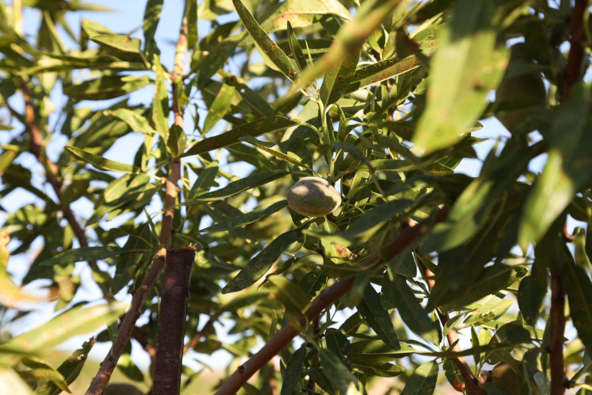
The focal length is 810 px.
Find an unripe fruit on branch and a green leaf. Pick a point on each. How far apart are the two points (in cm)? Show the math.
Unripe fruit on branch: pixel (313, 197), depth: about 54.9 cm
Green leaf: pixel (241, 132), depth: about 55.5 cm
Offset across the image: about 6.6 cm
Depth offset = 55.5 - 54.9 = 0.6 cm
Distance = sqrt(offset across the image^2 + depth offset^2) = sqrt(6.6^2 + 0.6^2) = 6.6 cm
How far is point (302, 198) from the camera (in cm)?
54.9
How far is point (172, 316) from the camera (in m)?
0.617
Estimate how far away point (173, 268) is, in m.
0.632
